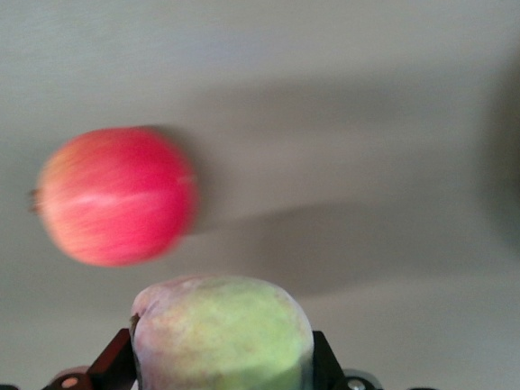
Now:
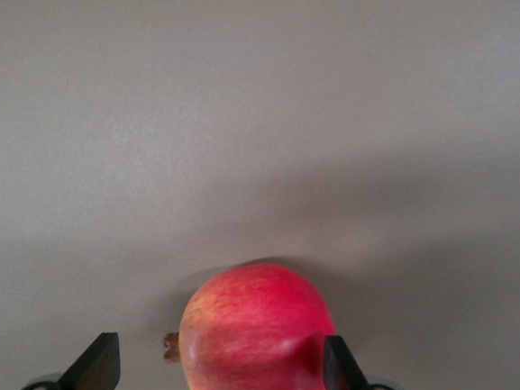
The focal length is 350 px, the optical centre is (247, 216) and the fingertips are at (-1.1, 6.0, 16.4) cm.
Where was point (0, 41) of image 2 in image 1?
out of view
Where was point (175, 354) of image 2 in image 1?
[38, 205]
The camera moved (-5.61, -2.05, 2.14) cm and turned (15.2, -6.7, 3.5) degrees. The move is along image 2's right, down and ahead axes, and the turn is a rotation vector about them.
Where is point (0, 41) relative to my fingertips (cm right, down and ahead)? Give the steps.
Match in image 1: out of view, so can't triangulate
Depth by eye ≈ 20.0 cm
Right of the camera ≈ -14.3 cm
Down from the camera ≈ -10.1 cm
From the fingertips = (right, down, depth) - fingertips = (-14.3, -10.1, 20.0) - (-1.1, 6.0, 16.4) = (-13.2, -16.1, 3.6) cm
Between the fingers? no
